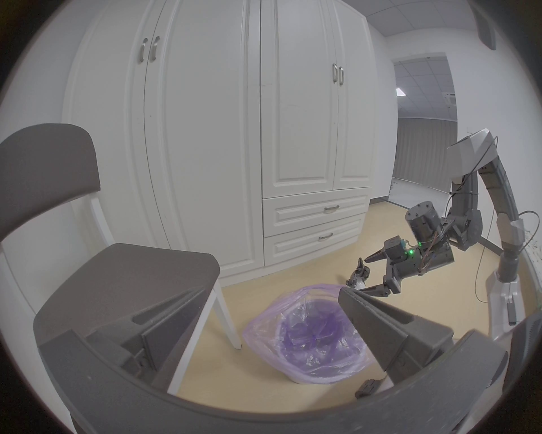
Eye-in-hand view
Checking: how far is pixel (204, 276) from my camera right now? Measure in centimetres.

22.2 cm

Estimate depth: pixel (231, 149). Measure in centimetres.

47.6 cm

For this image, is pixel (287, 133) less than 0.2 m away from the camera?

no

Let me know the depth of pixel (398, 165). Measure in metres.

2.110 m

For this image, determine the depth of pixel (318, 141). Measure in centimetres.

59.8 cm

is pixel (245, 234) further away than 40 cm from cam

yes

